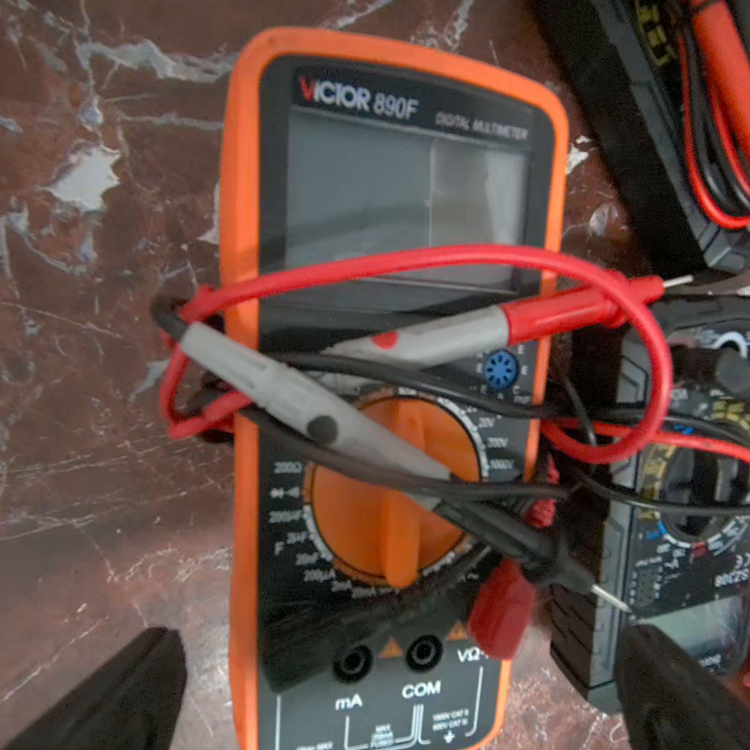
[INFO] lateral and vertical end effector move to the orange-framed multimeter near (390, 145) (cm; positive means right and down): [-0.2, -8.9]
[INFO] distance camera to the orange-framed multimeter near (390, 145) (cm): 9.9
